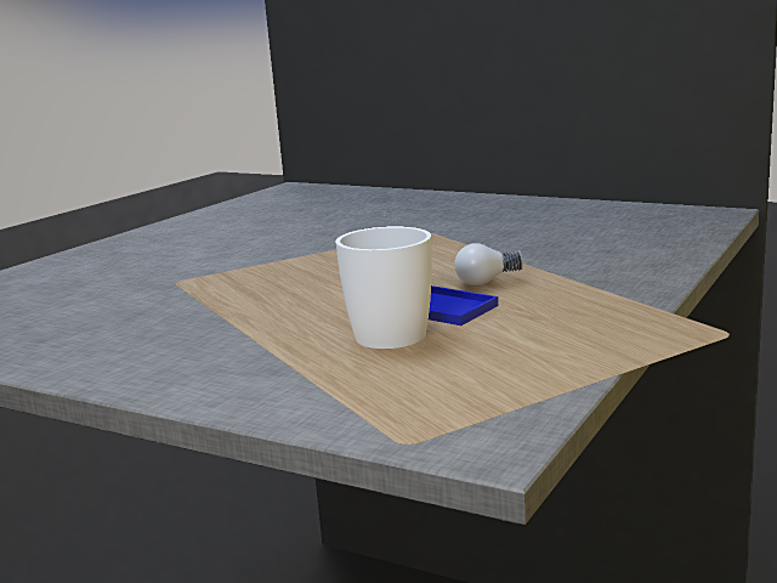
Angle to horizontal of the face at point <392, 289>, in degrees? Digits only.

86

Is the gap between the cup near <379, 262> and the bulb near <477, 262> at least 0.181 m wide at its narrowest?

No.

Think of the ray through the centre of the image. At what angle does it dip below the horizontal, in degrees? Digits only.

17

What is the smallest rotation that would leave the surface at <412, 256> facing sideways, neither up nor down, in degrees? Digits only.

1

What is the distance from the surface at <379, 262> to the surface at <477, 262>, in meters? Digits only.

0.229

